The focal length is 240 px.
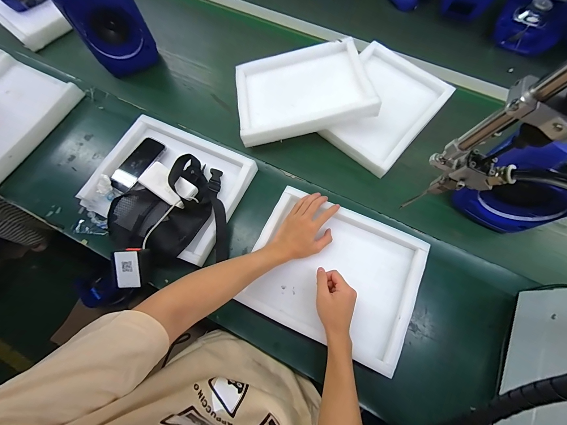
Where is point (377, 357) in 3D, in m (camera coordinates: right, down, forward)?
(0.189, 0.294, 0.492)

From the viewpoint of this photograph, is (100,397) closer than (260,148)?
Yes

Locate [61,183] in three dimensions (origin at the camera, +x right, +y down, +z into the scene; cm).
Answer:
(-61.3, -7.9, 67.3)

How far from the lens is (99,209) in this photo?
60.7cm

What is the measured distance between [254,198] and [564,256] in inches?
28.74

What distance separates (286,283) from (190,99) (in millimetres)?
657

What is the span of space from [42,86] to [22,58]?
5.87 inches

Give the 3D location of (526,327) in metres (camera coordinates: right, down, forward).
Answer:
(0.475, 0.225, 0.477)

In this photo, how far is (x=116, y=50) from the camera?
0.74 meters

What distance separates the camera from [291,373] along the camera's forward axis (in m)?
0.56

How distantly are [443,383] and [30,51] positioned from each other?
154.5cm

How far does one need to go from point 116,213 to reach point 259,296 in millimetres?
400

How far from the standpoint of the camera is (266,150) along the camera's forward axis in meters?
0.70

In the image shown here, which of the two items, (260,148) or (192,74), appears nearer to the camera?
(260,148)

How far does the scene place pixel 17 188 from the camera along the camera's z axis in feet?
2.14

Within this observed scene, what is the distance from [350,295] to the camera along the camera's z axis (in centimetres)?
46.6

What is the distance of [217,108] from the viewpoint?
0.78 metres

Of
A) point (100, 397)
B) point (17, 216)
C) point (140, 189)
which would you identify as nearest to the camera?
point (100, 397)

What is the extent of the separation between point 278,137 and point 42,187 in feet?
2.16

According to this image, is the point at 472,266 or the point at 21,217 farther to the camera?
the point at 21,217

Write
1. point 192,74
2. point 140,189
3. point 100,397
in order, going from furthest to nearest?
point 192,74, point 140,189, point 100,397

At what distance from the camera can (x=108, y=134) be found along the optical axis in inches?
27.61

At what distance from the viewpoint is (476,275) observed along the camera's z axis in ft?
1.82
